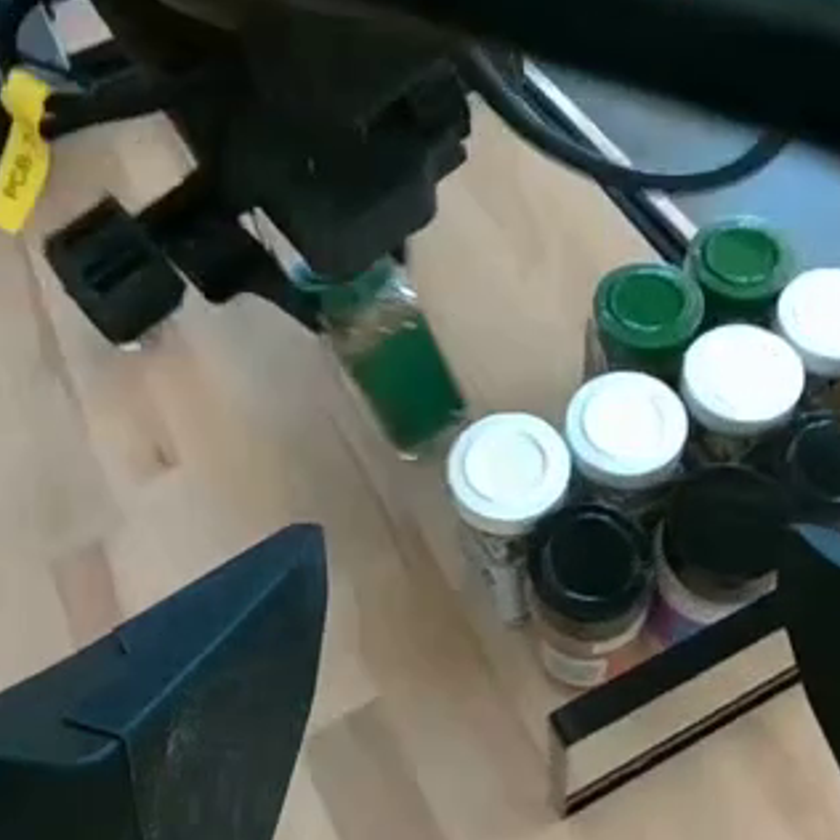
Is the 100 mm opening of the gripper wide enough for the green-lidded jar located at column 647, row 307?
Yes
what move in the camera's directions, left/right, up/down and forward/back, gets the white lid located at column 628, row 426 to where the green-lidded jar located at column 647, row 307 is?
Right 13 mm, then up 48 mm, then forward 29 mm
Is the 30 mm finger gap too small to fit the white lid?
Yes
